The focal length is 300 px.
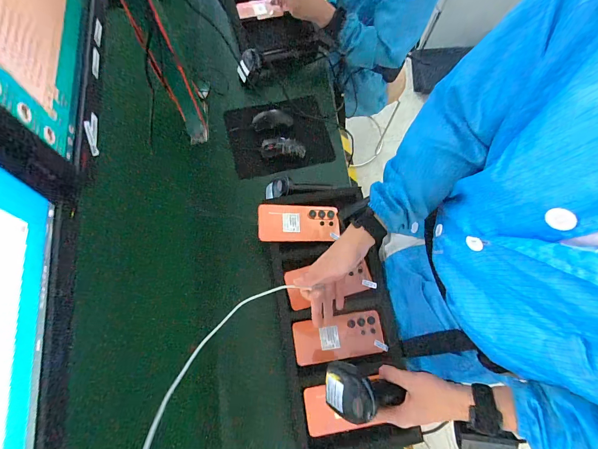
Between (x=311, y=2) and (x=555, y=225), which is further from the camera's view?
(x=311, y=2)

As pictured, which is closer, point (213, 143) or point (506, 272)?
point (506, 272)

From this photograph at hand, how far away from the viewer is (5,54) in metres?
0.196

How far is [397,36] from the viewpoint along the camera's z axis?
32.31 inches

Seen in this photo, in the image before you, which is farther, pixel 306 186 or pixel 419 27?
pixel 419 27

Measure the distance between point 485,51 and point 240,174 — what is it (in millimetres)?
592

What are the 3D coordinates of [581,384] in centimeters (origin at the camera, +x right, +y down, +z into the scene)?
(24.2, 13.7, 25.6)

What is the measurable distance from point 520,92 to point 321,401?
0.546 meters

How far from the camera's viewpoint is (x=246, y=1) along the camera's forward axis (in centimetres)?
92.4

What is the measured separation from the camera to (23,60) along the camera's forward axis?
0.208 metres

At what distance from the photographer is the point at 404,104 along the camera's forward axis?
1689 millimetres

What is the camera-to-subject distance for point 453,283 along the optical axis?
1.327ft

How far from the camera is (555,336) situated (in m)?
0.276

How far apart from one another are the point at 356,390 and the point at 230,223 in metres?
0.517

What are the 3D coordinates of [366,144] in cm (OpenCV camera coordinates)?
(36.5, -43.5, 163.3)

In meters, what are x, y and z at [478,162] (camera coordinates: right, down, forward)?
(0.231, -0.080, 0.386)

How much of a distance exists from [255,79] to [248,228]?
16.14 inches

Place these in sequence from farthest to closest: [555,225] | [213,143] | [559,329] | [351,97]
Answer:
[351,97], [213,143], [559,329], [555,225]

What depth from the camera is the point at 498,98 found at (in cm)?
31.7

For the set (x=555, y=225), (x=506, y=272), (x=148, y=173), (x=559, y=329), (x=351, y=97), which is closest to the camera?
(x=555, y=225)

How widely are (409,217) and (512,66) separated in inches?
8.04

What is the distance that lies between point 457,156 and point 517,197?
0.441ft

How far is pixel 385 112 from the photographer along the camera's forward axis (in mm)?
1514
